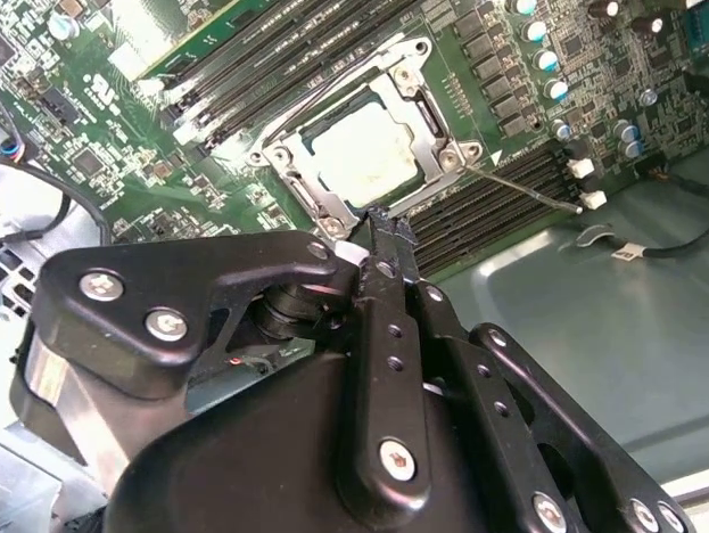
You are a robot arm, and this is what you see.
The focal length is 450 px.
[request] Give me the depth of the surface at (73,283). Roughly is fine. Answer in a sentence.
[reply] The camera is 0.07 meters from the surface at (73,283).
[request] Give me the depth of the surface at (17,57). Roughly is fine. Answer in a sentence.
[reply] The camera is 0.20 meters from the surface at (17,57).
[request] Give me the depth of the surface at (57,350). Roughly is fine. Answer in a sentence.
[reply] The camera is 0.07 meters from the surface at (57,350).
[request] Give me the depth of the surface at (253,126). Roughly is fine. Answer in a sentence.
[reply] The camera is 0.22 meters from the surface at (253,126).
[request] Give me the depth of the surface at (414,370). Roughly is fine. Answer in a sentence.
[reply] The camera is 0.08 meters from the surface at (414,370).
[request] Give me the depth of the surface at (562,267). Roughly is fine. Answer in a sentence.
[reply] The camera is 0.23 meters from the surface at (562,267).
